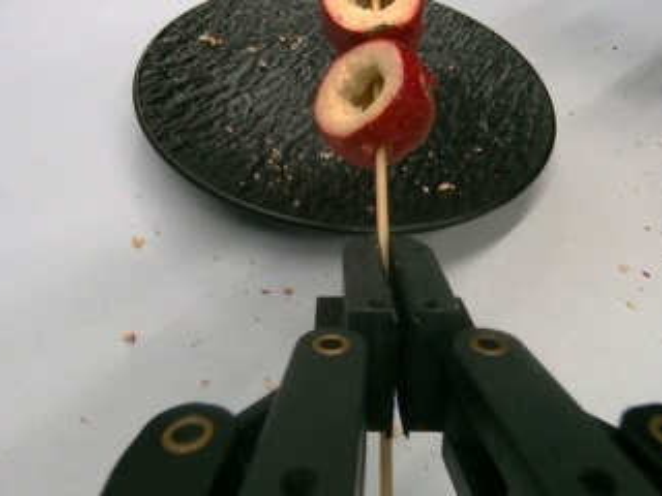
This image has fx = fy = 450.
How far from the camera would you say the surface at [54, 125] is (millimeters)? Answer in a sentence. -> The distance between the lens and the surface at [54, 125] is 221 mm.
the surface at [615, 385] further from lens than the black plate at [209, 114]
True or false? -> False.
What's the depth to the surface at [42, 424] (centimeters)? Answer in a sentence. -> From the lens, the surface at [42, 424] is about 13.9 cm away.
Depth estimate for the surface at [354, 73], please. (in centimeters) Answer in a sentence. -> In this image, the depth of the surface at [354, 73] is roughly 11.1 cm.
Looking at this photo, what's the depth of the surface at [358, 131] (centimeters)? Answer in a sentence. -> Seen from the camera, the surface at [358, 131] lies at a depth of 10.6 cm.
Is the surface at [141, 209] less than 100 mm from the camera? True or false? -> False.
